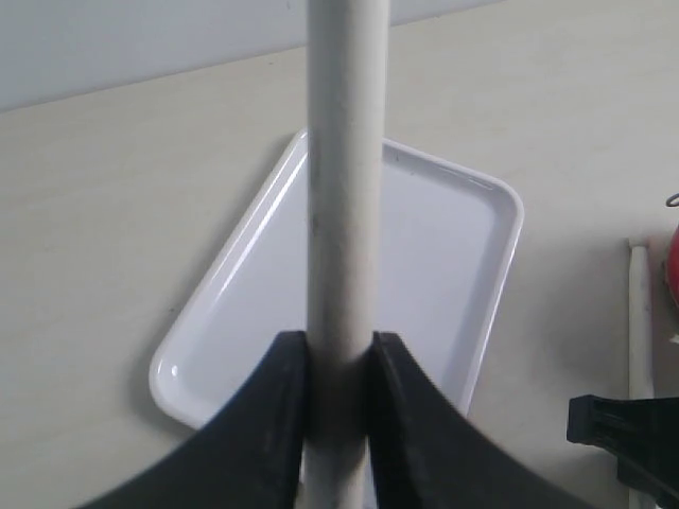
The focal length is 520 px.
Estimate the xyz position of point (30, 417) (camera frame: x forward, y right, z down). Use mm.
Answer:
(328, -191, 116)

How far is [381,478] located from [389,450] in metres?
0.013

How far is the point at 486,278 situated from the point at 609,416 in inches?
5.29

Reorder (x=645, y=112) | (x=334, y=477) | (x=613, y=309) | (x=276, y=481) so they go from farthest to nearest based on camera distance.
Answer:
(x=645, y=112) → (x=613, y=309) → (x=334, y=477) → (x=276, y=481)

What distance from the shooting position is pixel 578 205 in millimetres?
426

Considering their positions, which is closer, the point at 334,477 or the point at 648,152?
the point at 334,477

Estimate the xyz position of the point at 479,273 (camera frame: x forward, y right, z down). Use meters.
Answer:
(0.388, 0.105, 0.031)

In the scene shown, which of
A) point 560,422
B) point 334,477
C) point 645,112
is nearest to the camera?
point 334,477

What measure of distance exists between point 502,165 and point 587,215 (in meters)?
0.077

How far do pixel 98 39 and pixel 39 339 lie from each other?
24.4 centimetres

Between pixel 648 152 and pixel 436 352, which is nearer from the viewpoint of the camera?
pixel 436 352

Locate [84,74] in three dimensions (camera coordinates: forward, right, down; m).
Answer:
(0.457, -0.219, -0.135)

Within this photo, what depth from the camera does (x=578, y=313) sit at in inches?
14.80

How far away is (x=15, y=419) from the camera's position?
0.327 meters

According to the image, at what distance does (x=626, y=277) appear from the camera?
15.46 inches

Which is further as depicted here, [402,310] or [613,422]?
[402,310]

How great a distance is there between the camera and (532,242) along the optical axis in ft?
1.330

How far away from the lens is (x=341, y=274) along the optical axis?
3.55 inches

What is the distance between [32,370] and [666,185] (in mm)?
499

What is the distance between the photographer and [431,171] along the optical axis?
43.4cm

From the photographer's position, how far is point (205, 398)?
0.336m

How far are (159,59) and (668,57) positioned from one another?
0.490 m

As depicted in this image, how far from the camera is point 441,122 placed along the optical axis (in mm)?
467
